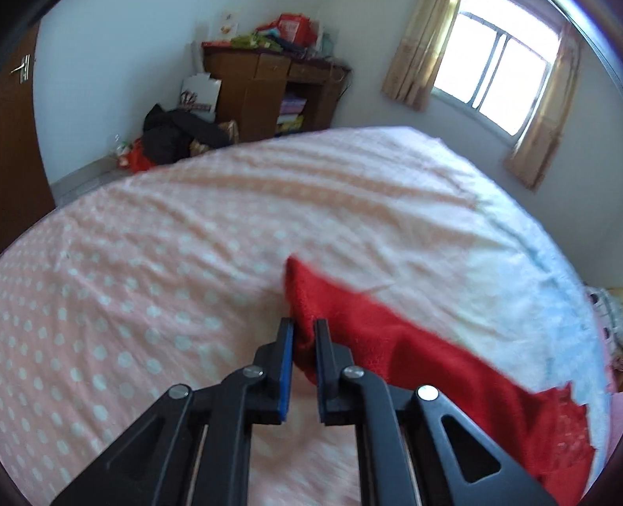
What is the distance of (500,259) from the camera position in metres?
0.338

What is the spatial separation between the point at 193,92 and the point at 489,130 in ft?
7.249

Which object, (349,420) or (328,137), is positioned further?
(328,137)

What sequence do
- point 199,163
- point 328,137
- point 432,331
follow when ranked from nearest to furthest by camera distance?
point 432,331, point 199,163, point 328,137

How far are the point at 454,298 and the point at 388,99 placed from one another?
2077 mm

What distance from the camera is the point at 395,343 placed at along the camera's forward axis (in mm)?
138

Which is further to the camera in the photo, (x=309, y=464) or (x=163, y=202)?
(x=163, y=202)

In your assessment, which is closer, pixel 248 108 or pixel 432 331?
pixel 432 331

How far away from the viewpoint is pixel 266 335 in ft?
0.444

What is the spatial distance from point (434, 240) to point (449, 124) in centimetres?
189.4

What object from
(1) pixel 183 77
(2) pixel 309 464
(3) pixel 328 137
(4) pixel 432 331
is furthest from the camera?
(1) pixel 183 77

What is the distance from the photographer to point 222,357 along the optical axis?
0.118m

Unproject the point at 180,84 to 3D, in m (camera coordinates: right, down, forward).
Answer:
(-0.889, -1.189, 1.172)

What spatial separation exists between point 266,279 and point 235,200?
0.091 metres

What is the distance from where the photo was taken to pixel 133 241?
0.147m

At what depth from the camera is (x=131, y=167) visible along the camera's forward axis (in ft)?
3.398

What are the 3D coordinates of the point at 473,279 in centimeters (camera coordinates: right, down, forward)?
(21.4, 3.2, 26.4)

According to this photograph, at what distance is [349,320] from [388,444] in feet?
0.302

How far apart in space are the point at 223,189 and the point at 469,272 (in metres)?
0.313

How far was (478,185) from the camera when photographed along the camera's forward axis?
26.01 inches

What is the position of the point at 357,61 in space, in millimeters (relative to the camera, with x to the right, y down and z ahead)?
(433, -1727, 1633)

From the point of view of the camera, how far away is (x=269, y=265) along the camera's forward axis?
17.1 centimetres

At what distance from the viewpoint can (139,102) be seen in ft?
3.348
